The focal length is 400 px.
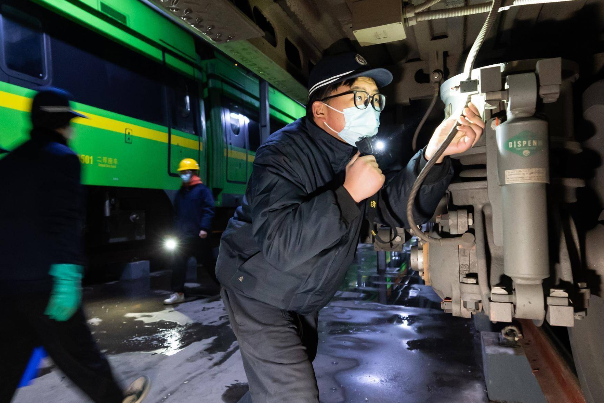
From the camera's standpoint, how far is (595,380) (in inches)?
65.4

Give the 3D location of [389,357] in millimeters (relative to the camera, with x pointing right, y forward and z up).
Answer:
(609, 2999, -1130)

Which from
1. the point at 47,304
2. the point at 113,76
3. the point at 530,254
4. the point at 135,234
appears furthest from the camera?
the point at 135,234

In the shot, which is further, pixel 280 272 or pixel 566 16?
pixel 566 16

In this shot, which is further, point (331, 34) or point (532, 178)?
point (331, 34)

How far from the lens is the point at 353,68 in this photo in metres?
1.66

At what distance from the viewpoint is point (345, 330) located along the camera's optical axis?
3.61 meters

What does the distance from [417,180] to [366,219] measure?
0.55 m

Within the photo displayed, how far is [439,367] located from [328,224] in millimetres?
2041

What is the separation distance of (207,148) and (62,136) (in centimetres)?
431

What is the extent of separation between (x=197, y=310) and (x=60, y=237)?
2.66m

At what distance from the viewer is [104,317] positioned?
391 cm

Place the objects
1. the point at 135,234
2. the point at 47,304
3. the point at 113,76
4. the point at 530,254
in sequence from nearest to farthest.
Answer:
1. the point at 530,254
2. the point at 47,304
3. the point at 113,76
4. the point at 135,234

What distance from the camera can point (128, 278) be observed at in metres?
5.38

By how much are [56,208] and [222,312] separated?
8.61 feet

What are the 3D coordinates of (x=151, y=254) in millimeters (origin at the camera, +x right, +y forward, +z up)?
(-2510, 6343, -879)

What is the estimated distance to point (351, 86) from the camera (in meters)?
1.70

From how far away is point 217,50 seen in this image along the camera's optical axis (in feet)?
21.9

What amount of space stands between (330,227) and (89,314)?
12.1 ft

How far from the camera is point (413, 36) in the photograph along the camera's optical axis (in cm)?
204

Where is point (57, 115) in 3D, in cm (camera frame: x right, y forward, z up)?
(-124, 188, 44)

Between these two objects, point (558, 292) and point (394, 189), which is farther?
point (394, 189)

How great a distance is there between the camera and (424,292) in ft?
16.8
